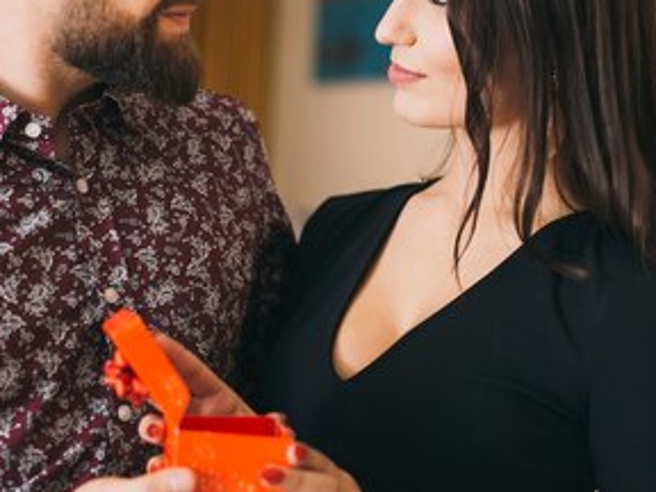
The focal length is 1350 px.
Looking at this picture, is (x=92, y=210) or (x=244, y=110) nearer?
(x=92, y=210)

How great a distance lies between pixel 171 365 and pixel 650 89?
51 centimetres

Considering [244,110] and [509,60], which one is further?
[244,110]

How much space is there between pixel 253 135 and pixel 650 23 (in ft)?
1.57

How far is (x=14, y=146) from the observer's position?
4.15 feet

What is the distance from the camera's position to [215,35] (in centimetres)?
660

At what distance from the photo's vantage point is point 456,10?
1.23 meters

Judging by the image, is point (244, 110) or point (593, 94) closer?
point (593, 94)

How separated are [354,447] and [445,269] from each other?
20cm

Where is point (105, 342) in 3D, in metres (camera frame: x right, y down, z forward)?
(-0.21, 0.09, 1.27)

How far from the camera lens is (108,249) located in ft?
4.23

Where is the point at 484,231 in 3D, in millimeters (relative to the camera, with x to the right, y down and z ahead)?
(153, -15, 1338)

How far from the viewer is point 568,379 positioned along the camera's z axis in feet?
3.85

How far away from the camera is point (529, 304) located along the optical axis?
47.6 inches

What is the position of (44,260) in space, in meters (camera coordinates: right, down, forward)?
(-0.26, 0.01, 1.25)

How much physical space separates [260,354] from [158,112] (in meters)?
0.29

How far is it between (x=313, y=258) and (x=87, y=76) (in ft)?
1.07

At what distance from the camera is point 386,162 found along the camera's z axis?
196 inches

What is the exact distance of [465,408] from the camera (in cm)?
122

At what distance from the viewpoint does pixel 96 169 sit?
1.32 metres

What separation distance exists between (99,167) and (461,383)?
41 cm
